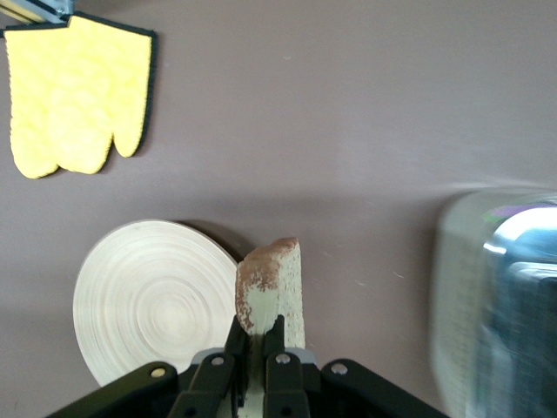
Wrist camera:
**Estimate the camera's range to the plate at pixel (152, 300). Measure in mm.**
496mm

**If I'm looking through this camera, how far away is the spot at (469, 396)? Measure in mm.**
258mm

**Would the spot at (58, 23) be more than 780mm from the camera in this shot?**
No

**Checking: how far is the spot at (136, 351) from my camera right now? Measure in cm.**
51.4cm

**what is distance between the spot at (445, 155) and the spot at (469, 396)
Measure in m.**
0.250m

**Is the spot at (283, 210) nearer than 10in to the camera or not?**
No

